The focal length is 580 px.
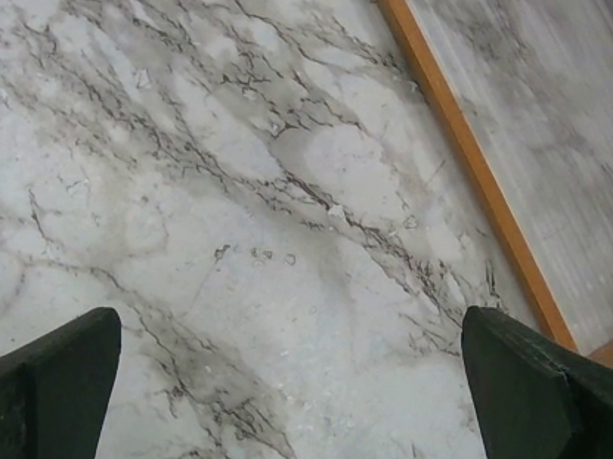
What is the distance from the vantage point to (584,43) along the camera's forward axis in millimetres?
378

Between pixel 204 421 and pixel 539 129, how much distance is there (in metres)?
0.26

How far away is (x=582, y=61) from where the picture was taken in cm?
37.5

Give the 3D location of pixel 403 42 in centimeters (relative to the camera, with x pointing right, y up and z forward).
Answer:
(5.5, 10.5, 32.7)

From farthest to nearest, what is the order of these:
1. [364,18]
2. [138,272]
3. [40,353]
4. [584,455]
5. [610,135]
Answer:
[610,135] → [364,18] → [138,272] → [40,353] → [584,455]

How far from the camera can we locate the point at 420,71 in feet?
1.06

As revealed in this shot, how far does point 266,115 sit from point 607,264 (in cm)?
22.5

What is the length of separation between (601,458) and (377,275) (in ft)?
0.77

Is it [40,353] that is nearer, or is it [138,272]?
[40,353]

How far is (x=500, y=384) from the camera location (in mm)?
120

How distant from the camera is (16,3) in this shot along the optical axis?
0.30 metres

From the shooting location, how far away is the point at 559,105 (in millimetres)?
364

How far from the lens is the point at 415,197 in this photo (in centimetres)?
32.9

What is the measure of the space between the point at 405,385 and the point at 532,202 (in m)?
0.14

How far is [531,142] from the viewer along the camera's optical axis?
1.162 ft

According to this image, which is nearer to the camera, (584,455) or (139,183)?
(584,455)

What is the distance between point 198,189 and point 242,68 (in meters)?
0.07

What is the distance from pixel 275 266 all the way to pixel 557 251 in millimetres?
172

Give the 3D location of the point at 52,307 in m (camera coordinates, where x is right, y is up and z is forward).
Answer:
(-0.119, -0.037, 0.273)

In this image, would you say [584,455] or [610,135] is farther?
[610,135]

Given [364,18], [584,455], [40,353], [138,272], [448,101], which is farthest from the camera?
[364,18]

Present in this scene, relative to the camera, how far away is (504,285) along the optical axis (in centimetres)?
33.1

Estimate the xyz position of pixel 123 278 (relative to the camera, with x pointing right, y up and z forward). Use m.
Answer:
(-0.089, -0.024, 0.283)
